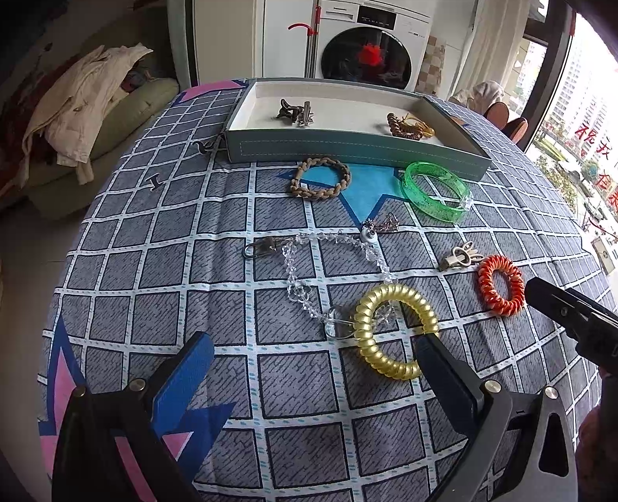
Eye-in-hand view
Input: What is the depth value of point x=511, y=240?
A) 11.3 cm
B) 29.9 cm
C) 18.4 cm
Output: C) 18.4 cm
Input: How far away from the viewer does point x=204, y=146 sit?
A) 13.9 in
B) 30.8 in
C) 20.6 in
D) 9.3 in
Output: D) 9.3 in
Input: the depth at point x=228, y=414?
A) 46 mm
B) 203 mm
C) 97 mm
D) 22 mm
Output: C) 97 mm
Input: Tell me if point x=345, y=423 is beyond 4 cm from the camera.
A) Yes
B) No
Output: A) Yes
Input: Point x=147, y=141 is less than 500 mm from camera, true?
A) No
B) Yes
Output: B) Yes
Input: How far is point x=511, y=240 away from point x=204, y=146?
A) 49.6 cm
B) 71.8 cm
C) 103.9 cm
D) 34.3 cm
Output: D) 34.3 cm
